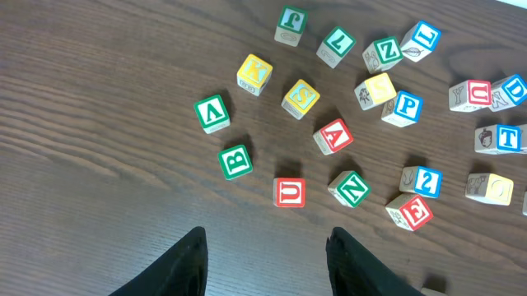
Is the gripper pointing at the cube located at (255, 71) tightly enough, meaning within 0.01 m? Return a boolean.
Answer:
false
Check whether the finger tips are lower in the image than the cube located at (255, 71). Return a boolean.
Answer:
true
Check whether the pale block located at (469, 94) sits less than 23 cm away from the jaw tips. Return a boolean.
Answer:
false
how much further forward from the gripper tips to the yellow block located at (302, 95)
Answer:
22.0 cm
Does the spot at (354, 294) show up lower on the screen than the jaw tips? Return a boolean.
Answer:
true
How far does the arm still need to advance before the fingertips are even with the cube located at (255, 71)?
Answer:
23.1 cm
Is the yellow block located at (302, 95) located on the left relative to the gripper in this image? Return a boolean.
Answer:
false
